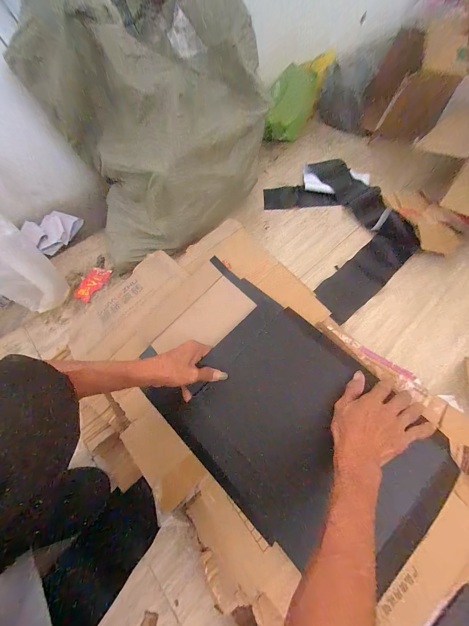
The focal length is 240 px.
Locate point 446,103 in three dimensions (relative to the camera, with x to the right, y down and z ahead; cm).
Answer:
(69.7, -68.6, 80.0)

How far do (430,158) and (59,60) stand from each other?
3.338ft

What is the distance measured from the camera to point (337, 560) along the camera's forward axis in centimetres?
22.9

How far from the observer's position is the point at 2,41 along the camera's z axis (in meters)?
0.567

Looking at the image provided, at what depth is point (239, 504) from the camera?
0.370 metres

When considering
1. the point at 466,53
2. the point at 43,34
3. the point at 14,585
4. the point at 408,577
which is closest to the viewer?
the point at 408,577

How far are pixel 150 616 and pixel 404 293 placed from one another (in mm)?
822

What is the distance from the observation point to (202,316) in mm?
483

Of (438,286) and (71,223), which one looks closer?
(438,286)

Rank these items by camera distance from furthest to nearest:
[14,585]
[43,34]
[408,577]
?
[43,34]
[14,585]
[408,577]

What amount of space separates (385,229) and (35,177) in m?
1.099

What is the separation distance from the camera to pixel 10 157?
0.754 metres

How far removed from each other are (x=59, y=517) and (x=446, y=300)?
3.158 ft

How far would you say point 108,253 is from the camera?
2.711 ft

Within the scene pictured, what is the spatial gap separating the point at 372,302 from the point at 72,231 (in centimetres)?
94.7

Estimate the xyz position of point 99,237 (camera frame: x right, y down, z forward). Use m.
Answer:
(-0.448, -0.248, 0.807)

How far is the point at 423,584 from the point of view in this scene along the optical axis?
0.321 metres

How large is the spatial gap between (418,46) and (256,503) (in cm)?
129.7

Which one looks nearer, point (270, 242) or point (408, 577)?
point (408, 577)

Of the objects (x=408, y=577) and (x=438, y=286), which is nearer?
(x=408, y=577)

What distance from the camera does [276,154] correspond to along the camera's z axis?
37.93 inches

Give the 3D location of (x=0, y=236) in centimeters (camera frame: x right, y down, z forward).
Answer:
(-61.4, -20.0, 63.8)

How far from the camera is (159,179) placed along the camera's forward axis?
2.058ft
